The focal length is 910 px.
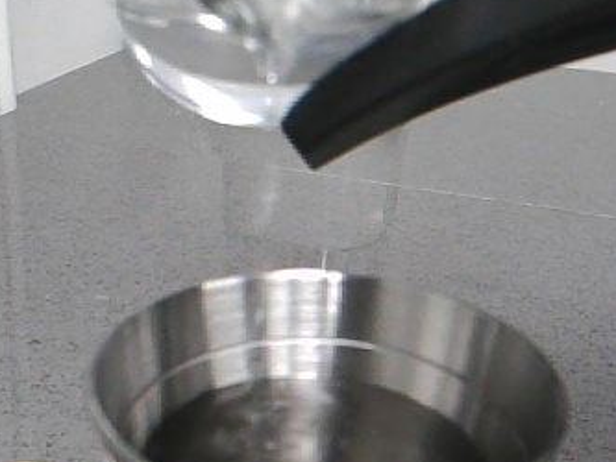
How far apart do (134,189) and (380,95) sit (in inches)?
25.03

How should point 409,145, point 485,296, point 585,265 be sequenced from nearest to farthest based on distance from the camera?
point 485,296 < point 585,265 < point 409,145

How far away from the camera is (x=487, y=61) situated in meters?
0.100

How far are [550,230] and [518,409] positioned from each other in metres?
0.640

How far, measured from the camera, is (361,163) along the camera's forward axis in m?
0.828

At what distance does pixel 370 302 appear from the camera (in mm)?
110

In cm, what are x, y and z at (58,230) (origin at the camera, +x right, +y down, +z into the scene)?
(-17.3, 0.0, 63.5)

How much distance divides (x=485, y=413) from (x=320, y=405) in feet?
0.066

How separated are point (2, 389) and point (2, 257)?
157mm

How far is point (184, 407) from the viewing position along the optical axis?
0.349 feet

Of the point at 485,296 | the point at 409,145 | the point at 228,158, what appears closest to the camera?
the point at 485,296

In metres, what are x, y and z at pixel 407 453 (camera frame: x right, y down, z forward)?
(0.012, 0.026, 0.106)

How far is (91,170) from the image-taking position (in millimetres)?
747

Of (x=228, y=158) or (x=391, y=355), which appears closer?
(x=391, y=355)

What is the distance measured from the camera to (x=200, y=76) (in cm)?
12.9

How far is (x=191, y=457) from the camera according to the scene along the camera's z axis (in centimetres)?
10.5

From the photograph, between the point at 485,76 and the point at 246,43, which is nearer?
the point at 485,76

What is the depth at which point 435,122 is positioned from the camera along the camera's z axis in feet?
3.195

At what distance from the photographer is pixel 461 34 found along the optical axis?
0.099 m

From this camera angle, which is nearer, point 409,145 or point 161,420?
point 161,420

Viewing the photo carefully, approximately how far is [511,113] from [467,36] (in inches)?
38.46

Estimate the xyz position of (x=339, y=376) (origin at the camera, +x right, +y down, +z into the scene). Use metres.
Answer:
(0.004, 0.018, 0.110)

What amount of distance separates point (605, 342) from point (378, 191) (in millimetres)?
269
